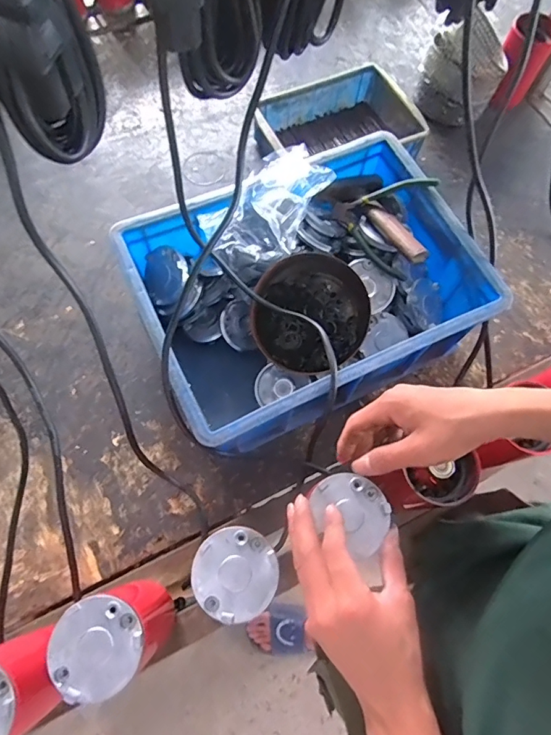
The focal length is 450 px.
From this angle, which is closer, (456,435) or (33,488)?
(456,435)

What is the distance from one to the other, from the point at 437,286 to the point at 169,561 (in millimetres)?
506

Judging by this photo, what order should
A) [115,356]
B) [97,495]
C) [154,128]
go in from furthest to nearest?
[154,128]
[115,356]
[97,495]

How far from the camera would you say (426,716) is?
328 millimetres

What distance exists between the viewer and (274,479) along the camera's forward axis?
592mm

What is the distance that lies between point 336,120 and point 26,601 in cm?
87.4

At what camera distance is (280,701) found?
3.959ft

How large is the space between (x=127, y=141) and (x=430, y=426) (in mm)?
720

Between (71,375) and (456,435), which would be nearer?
(456,435)

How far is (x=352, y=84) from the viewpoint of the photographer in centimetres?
77.4

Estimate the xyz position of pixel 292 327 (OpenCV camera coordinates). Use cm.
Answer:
(2.2, -5.2, 58.3)

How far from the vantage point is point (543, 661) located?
0.931 feet

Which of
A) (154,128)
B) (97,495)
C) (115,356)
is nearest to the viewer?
(97,495)

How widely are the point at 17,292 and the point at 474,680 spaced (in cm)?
72.2

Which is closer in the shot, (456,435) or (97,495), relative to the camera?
(456,435)

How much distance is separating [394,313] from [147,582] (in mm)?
466

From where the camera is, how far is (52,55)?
0.154 m

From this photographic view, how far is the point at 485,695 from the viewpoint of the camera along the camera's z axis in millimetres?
310

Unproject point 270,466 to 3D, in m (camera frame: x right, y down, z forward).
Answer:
(-0.007, 0.130, 0.590)

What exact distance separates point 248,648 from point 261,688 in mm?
106

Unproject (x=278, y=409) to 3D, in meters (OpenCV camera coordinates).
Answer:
(0.004, 0.044, 0.469)

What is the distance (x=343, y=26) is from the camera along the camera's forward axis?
3.022ft

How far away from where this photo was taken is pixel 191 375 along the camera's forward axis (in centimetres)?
60.4
